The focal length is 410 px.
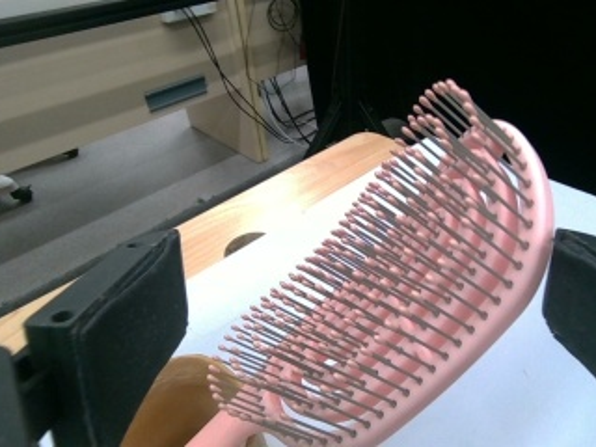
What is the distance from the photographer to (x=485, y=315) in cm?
8.5

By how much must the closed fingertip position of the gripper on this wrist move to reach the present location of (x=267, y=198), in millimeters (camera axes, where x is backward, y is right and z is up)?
(-322, -49, 34)

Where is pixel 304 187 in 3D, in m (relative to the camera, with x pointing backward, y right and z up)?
(-0.444, 0.008, 0.040)

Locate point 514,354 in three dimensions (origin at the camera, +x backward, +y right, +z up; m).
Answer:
(-0.242, 0.135, -0.082)

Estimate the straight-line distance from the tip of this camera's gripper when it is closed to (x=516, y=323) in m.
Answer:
0.205

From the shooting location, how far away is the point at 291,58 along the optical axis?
153.8 centimetres

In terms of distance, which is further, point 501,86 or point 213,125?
point 213,125

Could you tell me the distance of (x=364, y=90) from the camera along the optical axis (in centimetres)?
131.5

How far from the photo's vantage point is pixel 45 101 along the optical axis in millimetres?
1121

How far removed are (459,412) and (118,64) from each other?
4.178ft

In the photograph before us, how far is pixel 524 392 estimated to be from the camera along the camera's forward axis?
0.734 feet

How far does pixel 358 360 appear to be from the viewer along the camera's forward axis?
0.102 m

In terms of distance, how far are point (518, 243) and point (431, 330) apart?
2.8 centimetres

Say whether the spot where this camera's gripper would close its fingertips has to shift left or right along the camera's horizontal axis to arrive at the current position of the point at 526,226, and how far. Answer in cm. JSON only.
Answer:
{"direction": "right", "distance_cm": 3.4}

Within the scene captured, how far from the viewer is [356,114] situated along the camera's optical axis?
134.2 centimetres

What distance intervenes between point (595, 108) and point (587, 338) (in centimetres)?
112.7

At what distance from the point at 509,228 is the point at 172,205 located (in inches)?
58.74

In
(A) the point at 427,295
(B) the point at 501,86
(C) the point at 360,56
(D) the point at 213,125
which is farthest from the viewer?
(D) the point at 213,125

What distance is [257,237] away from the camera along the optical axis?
38.8 cm

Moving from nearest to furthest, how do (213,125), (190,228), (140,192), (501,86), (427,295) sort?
1. (427,295)
2. (190,228)
3. (501,86)
4. (140,192)
5. (213,125)

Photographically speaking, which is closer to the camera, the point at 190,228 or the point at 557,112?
the point at 190,228

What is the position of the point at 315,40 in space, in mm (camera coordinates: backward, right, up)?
(-1233, 56, 561)

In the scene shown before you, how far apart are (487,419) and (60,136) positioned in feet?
4.246

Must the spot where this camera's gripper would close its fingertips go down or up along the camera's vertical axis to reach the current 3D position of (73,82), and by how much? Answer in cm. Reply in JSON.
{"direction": "up", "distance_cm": 39.3}

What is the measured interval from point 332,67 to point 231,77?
374 millimetres

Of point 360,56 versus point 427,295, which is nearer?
point 427,295

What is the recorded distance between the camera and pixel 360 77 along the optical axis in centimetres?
128.4
